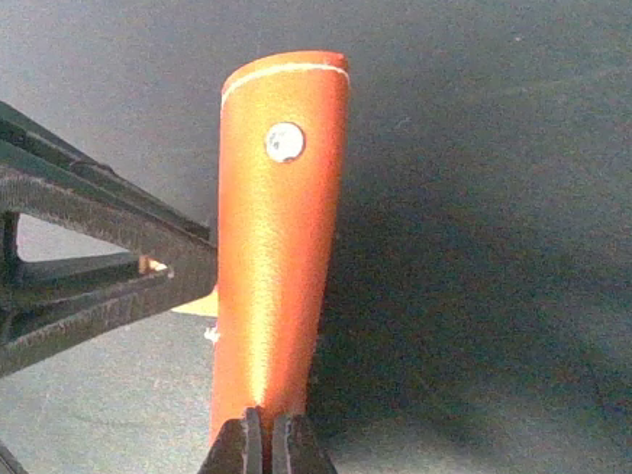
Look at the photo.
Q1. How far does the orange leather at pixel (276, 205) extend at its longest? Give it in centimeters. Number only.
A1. 5.9

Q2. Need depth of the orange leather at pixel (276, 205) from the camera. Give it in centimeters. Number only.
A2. 9.2

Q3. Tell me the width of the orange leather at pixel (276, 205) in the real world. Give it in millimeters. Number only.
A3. 19

